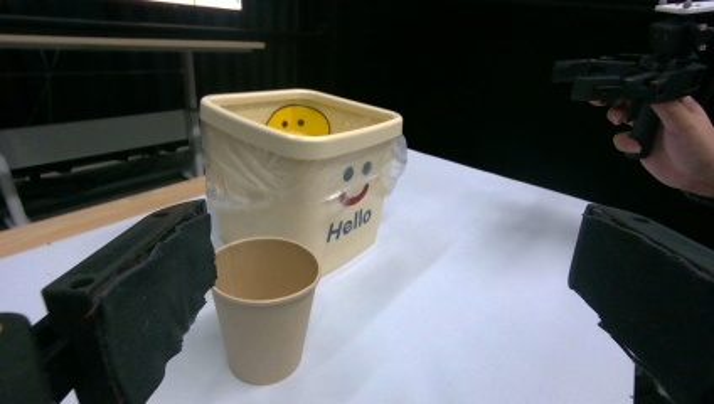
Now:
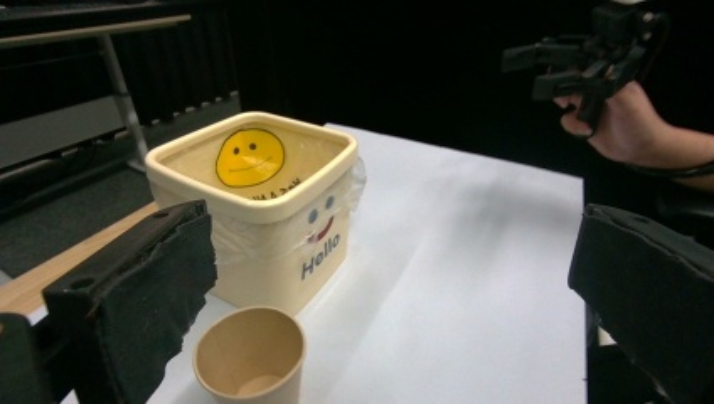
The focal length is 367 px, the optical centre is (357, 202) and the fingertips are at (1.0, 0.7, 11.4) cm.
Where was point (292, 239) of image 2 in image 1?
[323, 189]
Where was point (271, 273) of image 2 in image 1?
[298, 220]
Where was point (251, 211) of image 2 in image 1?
[291, 144]
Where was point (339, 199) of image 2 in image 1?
[376, 168]
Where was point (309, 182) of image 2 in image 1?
[349, 133]
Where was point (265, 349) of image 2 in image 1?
[281, 272]
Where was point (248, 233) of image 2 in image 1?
[282, 171]
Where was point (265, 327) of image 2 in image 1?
[284, 256]
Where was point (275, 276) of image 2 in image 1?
[301, 224]
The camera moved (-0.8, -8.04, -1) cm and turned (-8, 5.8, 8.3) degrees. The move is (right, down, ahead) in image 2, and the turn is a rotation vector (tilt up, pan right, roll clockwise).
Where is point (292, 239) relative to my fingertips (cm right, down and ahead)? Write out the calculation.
Match in image 1: (323, 189)
Lens distortion: small
With the camera's turn undone = (323, 189) rotated by (8, -5.8, -8.3) degrees = (279, 145)
Disparity in y = 145 − 239 = -94 px
Pixels from centre = 145 − 202 = -57 px
Depth = (focal length × move down − pixels from centre × move ahead) / disparity = (367 × (-8.04) − (-57) × (-1)) / (-94) = (-2950.68 − 57) / (-94) = -3007.68 / (-94) = 32.0 cm
Right of the camera = (x − centre x) × depth / focal length = (292 − 357) × 32.0 / 367 = -5.7 cm
Down from the camera = (y − centre y) × depth / focal length = (239 − 202) × 32.0 / 367 = 3.2 cm
From the fingertips = (right, down, depth) − fingertips = (-5.7, 3.2, 32.0) − (1.0, 0.7, 11.4) = (-6.7, 2.5, 20.6) cm
Would closing now pinch that exact spot? no
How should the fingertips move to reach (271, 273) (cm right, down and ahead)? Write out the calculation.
Match in image 1: (298, 220)
Lens distortion: small
With the camera's turn undone = (298, 220) rotated by (8, -5.8, -8.3) degrees = (259, 180)
Disparity in y = 180 − 273 = -93 px
Pixels from centre = 180 − 202 = -22 px
Depth = (focal length × move down − pixels from centre × move ahead) / disparity = (367 × (-8.04) − (-22) × (-1)) / (-93) = (-2950.68 − 22) / (-93) = -2972.68 / (-93) = 32.0 cm
Right of the camera = (x − centre x) × depth / focal length = (271 − 357) × 32.0 / 367 = -7.5 cm
Down from the camera = (y − centre y) × depth / focal length = (273 − 202) × 32.0 / 367 = 6.2 cm
From the fingertips = (right, down, depth) − fingertips = (-7.5, 6.2, 32.0) − (1.0, 0.7, 11.4) = (-8.5, 5.5, 20.6) cm
Would closing now pinch that exact spot? no
